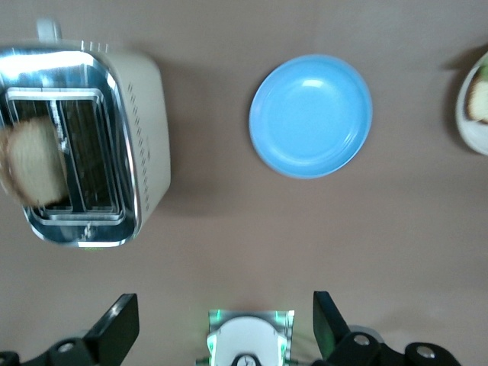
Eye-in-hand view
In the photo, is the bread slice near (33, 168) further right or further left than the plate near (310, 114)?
Left.
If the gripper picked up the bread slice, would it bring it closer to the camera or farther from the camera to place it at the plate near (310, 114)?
Farther.
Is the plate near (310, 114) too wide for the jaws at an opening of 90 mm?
Yes.
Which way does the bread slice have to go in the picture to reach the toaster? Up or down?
Up.
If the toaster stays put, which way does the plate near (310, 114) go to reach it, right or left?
Left.
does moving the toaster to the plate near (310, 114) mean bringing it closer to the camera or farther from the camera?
Farther.
